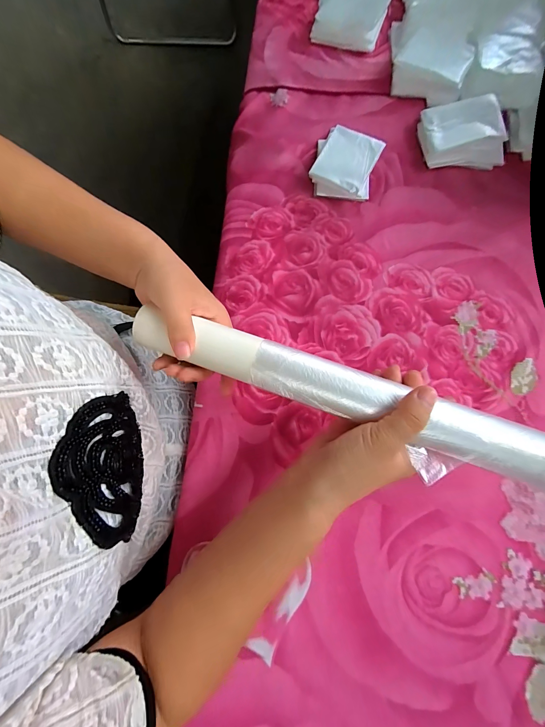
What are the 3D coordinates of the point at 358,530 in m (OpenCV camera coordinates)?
(0.087, 0.169, 0.290)

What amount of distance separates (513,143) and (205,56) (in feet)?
4.516

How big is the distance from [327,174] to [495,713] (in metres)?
0.562

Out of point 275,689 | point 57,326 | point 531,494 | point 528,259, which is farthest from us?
point 528,259

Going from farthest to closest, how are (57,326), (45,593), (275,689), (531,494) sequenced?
(531,494), (275,689), (57,326), (45,593)

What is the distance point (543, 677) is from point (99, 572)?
0.402m

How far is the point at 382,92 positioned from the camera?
0.375 meters

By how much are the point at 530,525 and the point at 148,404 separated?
15.54 inches

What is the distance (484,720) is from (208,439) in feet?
1.173

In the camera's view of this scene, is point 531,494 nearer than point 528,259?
Yes

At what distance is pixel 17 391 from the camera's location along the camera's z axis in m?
0.157

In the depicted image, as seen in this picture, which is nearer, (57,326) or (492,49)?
(57,326)

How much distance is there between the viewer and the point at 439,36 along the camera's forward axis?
351 mm

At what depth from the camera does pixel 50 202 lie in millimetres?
234

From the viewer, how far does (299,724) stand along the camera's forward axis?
0.261 metres

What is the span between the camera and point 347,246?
34.3 cm

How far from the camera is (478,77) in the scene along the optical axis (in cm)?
33.9

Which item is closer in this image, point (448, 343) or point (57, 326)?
point (57, 326)

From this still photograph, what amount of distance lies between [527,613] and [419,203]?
44.7 cm

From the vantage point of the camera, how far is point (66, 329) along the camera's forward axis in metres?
0.189

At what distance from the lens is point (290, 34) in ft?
1.303

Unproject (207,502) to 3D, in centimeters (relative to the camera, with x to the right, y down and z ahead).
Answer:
(-6.7, 14.3, 29.4)

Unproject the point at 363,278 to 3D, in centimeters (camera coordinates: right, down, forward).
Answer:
(10.7, -10.0, 33.7)
